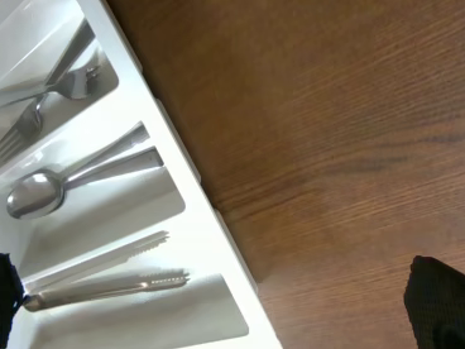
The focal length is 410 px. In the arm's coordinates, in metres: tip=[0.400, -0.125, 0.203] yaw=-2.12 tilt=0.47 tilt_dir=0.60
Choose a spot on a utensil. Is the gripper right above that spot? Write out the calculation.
Utensil: pixel (37, 195)
Going straight down, the gripper lands at: (340, 110)
Error right in the image: about -0.273 m
Error up in the image: about -0.106 m
Image right, in the arm's axes = (cos(yaw), sin(yaw)) = (cos(-2.12), sin(-2.12)) = (-0.522, -0.853)
Image up, in the arm's axes = (-sin(yaw), cos(yaw)) = (0.853, -0.522)
Move = error right * image right + error up * image up = -0.273 * (-0.522, -0.853) + (-0.106) * (0.853, -0.522) = (0.052, 0.288) m
Target = tip + move = (0.400, -0.125) + (0.052, 0.288) = (0.452, 0.163) m
Distance to move = sqrt(0.052^2 + 0.288^2) = 0.293 m
Lined up (within 0.02 m)? 0.293 >= 0.02, so no
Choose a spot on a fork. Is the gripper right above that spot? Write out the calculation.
Fork: pixel (23, 133)
Going straight down, the gripper lands at: (340, 110)
Error right in the image: about -0.300 m
Error up in the image: about -0.051 m
Image right, in the arm's axes = (cos(yaw), sin(yaw)) = (cos(-2.12), sin(-2.12)) = (-0.522, -0.853)
Image up, in the arm's axes = (-sin(yaw), cos(yaw)) = (0.853, -0.522)
Move = error right * image right + error up * image up = -0.300 * (-0.522, -0.853) + (-0.051) * (0.853, -0.522) = (0.113, 0.283) m
Target = tip + move = (0.400, -0.125) + (0.113, 0.283) = (0.513, 0.158) m
Distance to move = sqrt(0.113^2 + 0.283^2) = 0.305 m
Lined up (within 0.02 m)? 0.305 >= 0.02, so no
